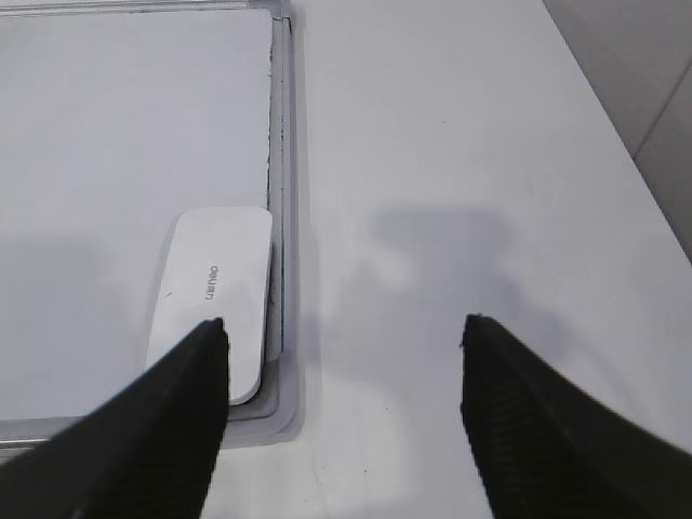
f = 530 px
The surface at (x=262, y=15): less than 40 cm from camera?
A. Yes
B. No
B
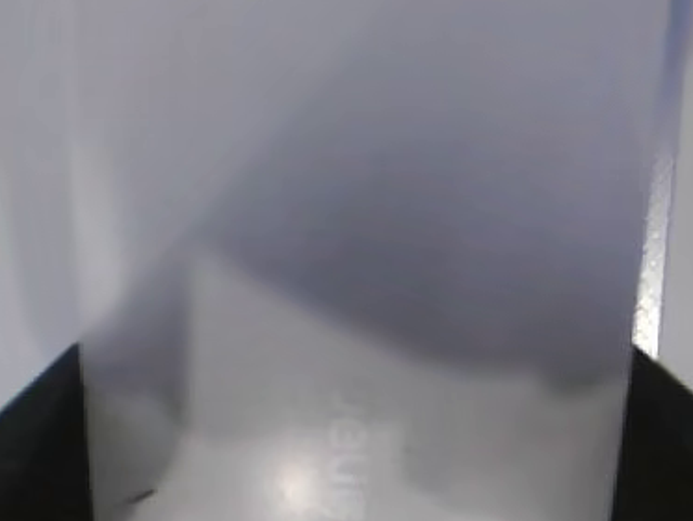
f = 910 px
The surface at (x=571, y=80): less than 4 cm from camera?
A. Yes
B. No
B
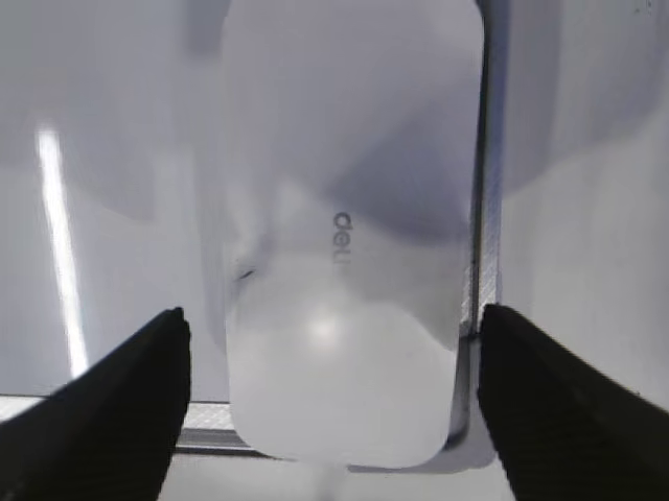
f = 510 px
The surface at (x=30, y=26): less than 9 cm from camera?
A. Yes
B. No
B
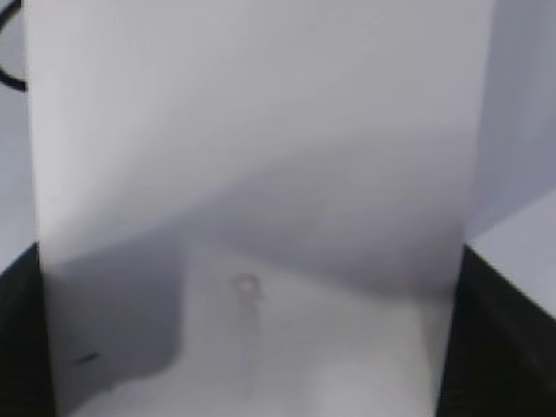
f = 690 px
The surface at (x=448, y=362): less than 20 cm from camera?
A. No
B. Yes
B
